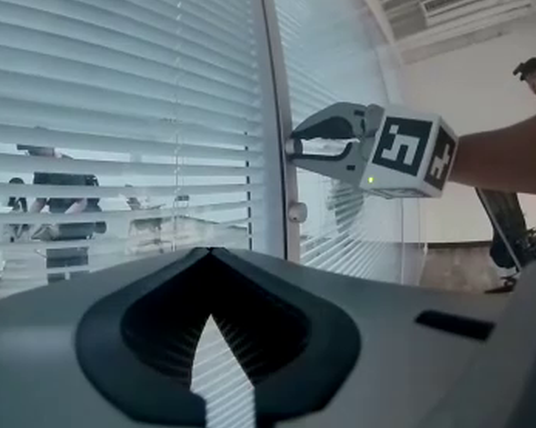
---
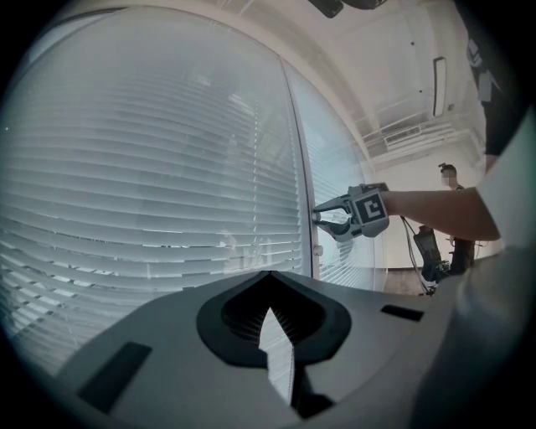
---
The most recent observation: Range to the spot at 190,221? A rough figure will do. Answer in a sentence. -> It's about 0.18 m away.
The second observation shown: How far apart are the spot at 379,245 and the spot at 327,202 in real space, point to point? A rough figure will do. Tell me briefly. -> Close to 1.14 m.
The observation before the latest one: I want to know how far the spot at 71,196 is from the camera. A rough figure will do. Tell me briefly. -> About 0.15 m from the camera.
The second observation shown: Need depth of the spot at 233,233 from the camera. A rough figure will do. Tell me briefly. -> Close to 0.22 m.
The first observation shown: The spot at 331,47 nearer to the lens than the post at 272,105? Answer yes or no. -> No
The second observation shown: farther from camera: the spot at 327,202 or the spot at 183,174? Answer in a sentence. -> The spot at 327,202 is the more distant one.
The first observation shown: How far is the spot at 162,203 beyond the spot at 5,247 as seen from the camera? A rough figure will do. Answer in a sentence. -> Depth difference is 0.10 m.
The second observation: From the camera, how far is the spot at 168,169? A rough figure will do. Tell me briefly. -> 0.17 m or so.
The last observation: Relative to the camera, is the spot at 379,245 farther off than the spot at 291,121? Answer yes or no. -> Yes
